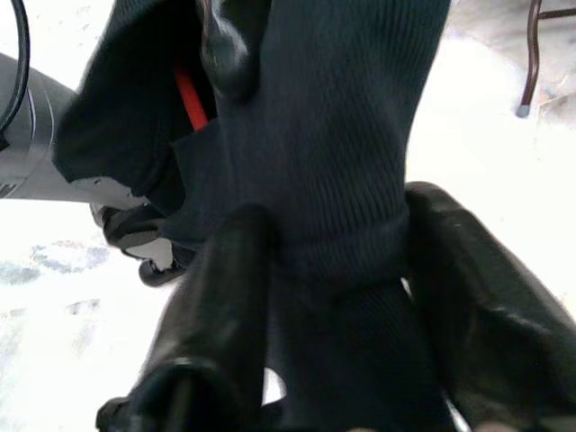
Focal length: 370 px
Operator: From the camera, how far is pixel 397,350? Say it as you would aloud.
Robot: seven centimetres
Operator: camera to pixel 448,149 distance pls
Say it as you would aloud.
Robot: eighty-six centimetres
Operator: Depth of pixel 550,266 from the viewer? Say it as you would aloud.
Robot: seventy-seven centimetres
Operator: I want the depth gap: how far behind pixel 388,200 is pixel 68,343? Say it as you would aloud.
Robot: sixty-three centimetres
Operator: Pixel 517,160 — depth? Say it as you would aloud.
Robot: eighty-six centimetres
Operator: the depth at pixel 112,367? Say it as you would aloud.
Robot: sixty-eight centimetres
